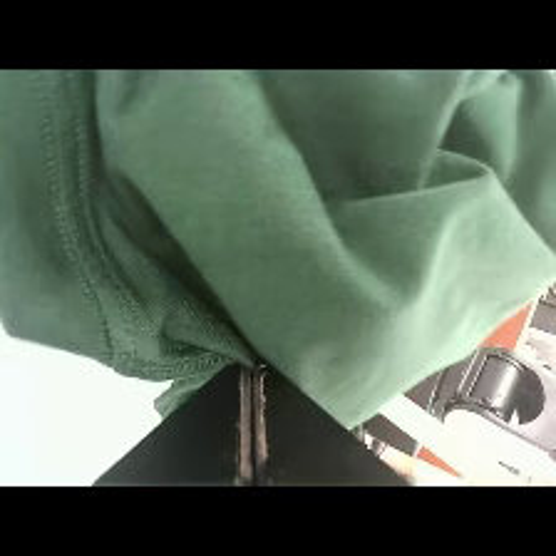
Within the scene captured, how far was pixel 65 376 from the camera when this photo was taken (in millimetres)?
238

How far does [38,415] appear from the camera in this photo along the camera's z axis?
23.4cm

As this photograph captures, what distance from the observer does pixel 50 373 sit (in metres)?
0.230

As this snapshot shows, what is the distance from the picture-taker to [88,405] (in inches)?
10.16

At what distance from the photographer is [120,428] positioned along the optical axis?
28.5 cm

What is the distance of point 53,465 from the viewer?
25.3 cm

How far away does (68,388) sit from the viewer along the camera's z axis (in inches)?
9.55

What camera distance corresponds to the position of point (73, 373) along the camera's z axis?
242mm
